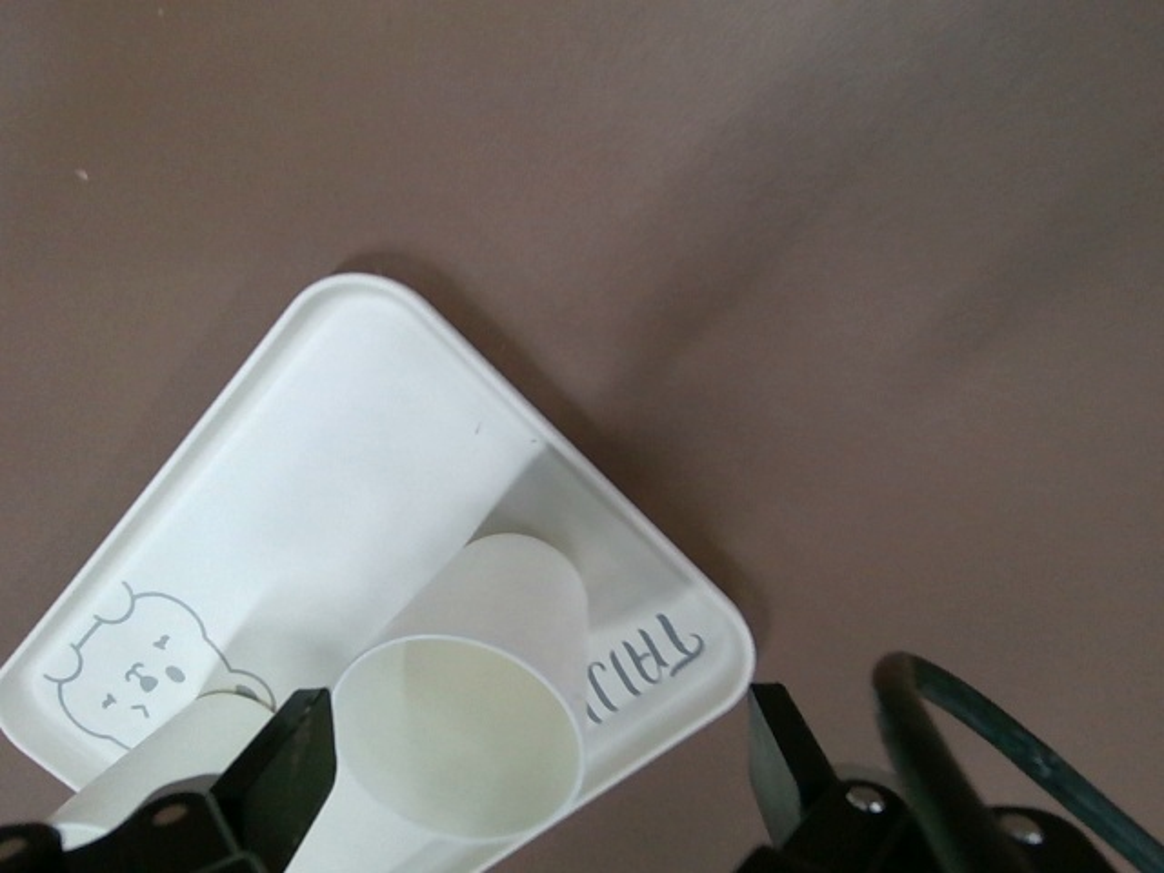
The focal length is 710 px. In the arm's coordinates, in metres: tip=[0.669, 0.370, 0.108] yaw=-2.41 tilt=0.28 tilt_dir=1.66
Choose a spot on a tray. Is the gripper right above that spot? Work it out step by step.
Tray: pixel (348, 417)
Where the gripper would land: (601, 505)
Gap right in the picture ≈ -0.096 m
Gap up in the picture ≈ 0.031 m
Picture right, in the arm's axes = (cos(yaw), sin(yaw)) = (cos(-2.41), sin(-2.41)) = (-0.744, -0.668)
Picture up, in the arm's axes = (-sin(yaw), cos(yaw)) = (0.668, -0.744)
Move = gap right × picture right + gap up × picture up = -0.096 × (-0.744, -0.668) + 0.031 × (0.668, -0.744) = (0.092, 0.041) m
Target = tip + move = (0.669, 0.370) + (0.092, 0.041) = (0.761, 0.411) m
Distance to move = √(0.092² + 0.041²) = 0.101 m
Lined up (within 0.02 m)? 0.101 ≥ 0.02, so no
